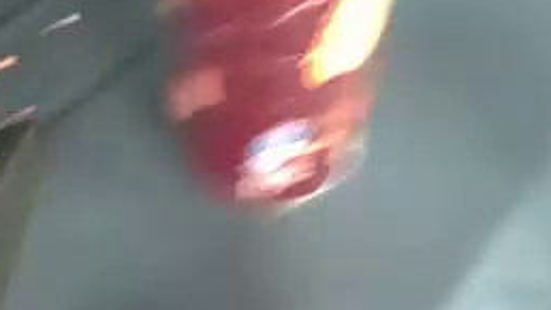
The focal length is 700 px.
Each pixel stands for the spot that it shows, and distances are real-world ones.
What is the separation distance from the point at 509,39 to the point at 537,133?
0.162 ft

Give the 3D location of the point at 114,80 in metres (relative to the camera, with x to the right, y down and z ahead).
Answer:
(-0.064, -0.030, 0.282)

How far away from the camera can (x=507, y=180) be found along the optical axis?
0.876 ft

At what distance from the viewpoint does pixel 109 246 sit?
243 millimetres

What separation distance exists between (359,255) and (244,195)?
0.047 meters

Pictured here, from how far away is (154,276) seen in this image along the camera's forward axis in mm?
239

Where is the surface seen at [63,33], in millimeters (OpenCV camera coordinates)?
(-73, -42, 245)

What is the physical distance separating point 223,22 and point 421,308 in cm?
11.6

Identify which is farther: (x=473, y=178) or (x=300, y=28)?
(x=473, y=178)

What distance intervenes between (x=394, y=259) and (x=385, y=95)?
0.073m

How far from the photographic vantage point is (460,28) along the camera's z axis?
12.16 inches

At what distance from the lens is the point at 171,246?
0.245 m

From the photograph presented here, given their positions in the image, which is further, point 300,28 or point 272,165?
point 272,165

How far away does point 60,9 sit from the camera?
0.237 metres

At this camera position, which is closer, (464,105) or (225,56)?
(225,56)

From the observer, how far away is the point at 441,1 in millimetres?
318

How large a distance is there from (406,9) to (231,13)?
0.139m

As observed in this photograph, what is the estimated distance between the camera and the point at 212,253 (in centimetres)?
24.5

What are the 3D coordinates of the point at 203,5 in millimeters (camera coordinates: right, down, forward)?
(-20, -42, 201)

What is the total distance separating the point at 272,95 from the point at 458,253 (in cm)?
9.0

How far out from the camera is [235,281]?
24.0cm
